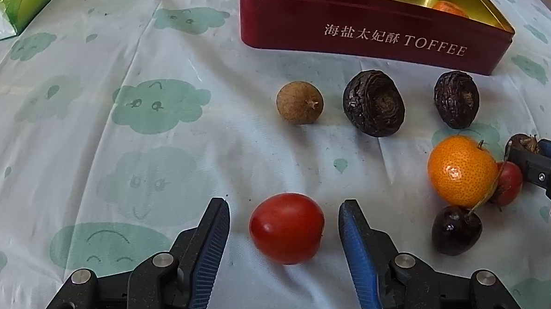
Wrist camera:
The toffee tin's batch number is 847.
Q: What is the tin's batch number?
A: The tin's batch number is 847.
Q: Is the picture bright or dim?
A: Somewhat dim
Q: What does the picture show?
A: A gripper's two fingers are on either side of a small red fruit on a cloud-patterned tablecloth, with other fruits, dark wrinkled items and a toffee tin nearby.
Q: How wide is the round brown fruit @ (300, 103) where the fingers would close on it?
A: 25 millimeters
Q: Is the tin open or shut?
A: Open
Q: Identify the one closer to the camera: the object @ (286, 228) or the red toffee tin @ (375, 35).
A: The object @ (286, 228)
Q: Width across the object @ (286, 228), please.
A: 30 millimeters
